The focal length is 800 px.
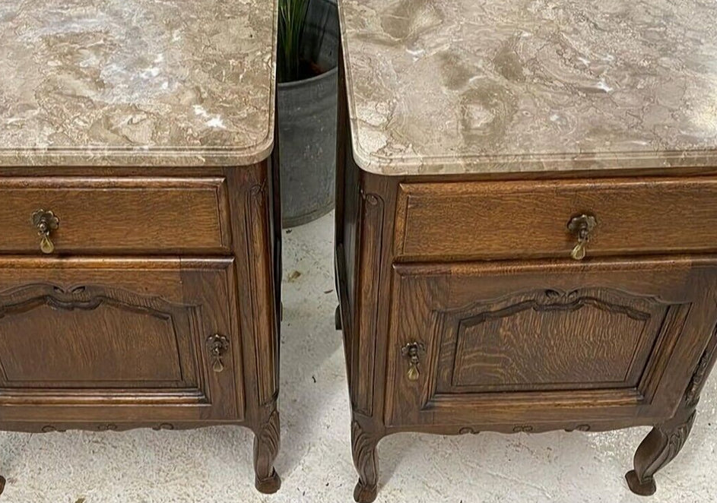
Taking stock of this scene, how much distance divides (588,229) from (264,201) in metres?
0.35

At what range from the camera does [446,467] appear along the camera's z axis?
1.32 metres

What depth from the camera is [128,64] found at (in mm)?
926

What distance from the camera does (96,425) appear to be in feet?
3.60

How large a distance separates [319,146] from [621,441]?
78cm

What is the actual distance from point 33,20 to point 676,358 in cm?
93

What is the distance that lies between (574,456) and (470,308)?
52 centimetres

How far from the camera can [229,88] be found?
89 centimetres

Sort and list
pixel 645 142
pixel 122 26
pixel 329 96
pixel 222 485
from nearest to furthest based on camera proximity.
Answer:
pixel 645 142
pixel 122 26
pixel 222 485
pixel 329 96

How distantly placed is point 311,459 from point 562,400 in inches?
17.4

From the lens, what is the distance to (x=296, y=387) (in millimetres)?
1426

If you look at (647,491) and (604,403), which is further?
(647,491)

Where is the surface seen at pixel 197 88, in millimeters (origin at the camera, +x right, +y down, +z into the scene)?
(-181, -183, 885)

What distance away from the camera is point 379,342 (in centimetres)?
99

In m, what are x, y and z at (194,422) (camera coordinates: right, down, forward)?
(-0.23, 0.24, 1.10)

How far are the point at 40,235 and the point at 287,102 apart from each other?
72 cm

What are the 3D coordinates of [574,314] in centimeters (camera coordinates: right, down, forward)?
(26, 8, 98)

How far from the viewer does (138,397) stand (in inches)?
41.8

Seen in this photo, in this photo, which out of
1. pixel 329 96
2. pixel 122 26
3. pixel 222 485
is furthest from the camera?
pixel 329 96

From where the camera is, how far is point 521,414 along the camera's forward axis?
1.09 meters

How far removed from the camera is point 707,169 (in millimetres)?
854

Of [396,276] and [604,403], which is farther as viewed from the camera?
[604,403]

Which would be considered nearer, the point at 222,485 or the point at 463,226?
the point at 463,226
